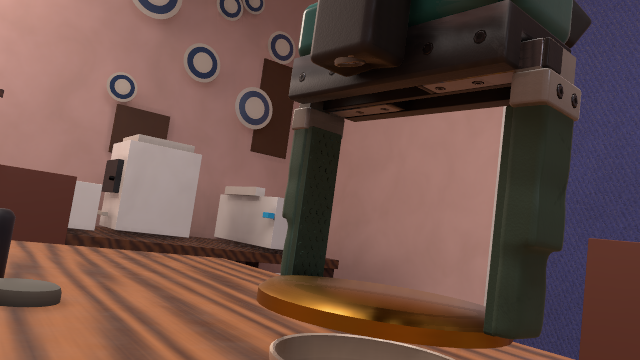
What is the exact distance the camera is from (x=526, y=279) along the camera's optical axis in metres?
0.155

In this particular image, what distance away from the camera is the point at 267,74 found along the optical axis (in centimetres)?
369.5

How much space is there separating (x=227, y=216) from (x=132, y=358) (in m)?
2.816

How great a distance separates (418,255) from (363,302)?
3.019 meters

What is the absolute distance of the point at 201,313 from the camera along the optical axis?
0.609 meters

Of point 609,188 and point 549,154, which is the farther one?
point 609,188

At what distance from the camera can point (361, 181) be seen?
3.653 m

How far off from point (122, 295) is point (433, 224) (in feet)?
8.433

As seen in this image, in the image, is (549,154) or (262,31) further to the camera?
(262,31)

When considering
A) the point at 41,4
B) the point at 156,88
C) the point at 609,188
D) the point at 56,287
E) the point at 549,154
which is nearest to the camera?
the point at 549,154

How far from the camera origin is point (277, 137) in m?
3.744

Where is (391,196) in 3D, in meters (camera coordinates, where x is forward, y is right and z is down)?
(3.377, 0.482, 0.111)

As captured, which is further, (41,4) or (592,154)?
(41,4)

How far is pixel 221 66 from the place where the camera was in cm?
349.0

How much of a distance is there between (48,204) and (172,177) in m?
0.877

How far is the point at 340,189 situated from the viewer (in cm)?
383.6

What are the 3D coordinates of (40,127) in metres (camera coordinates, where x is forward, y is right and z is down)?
(2.838, -1.583, -0.297)

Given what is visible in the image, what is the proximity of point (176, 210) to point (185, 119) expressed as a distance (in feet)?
3.016

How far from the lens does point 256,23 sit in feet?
11.985

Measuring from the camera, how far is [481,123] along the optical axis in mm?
2885

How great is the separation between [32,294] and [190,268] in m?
0.577

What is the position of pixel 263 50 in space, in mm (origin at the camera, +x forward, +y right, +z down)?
(3687, -416, -953)

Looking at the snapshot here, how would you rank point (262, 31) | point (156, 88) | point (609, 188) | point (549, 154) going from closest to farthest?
point (549, 154)
point (609, 188)
point (156, 88)
point (262, 31)
